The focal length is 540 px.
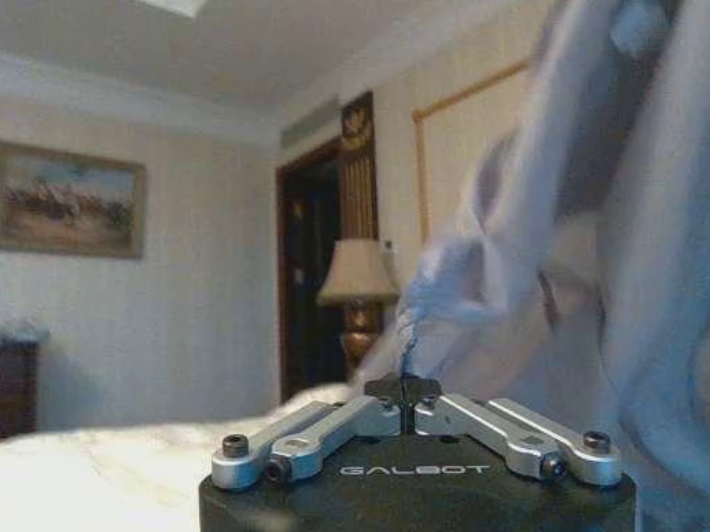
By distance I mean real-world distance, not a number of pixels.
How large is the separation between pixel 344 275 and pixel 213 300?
133.7 cm

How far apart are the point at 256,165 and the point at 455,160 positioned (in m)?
1.86

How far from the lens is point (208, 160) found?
12.425ft

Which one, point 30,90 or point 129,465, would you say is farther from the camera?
point 30,90

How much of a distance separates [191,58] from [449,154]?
1.68m

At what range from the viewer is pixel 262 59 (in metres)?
3.27

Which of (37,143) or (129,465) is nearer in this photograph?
(129,465)

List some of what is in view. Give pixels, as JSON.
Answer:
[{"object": "clothes", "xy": [669, 228]}]

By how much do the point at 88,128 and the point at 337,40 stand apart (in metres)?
1.61

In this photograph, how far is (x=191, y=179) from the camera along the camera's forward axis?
3.69 meters

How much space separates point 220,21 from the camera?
286.3 centimetres

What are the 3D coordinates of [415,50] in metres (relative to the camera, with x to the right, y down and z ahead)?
(0.326, -1.165, 2.902)

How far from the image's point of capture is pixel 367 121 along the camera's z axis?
316.9 cm

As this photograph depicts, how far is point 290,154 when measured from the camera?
3.91 metres

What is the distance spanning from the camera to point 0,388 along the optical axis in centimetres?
250.9

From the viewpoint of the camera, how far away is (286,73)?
3451mm

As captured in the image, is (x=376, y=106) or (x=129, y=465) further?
(x=376, y=106)

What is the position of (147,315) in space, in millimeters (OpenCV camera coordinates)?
(-1294, 309, 3401)
